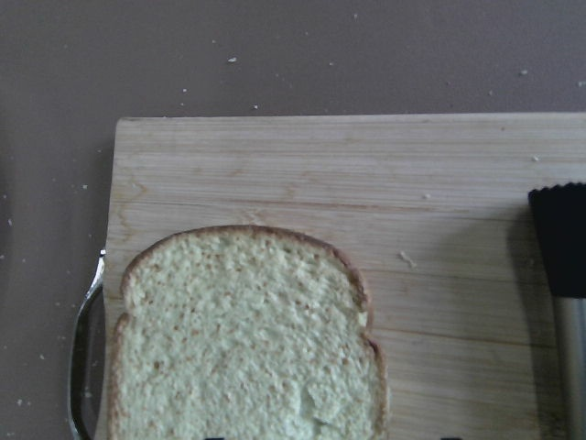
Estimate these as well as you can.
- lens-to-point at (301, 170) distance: 181 millimeters
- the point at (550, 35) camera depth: 178 millimeters
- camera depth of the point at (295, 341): 158 millimeters
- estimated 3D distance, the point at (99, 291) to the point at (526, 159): 204 millimeters
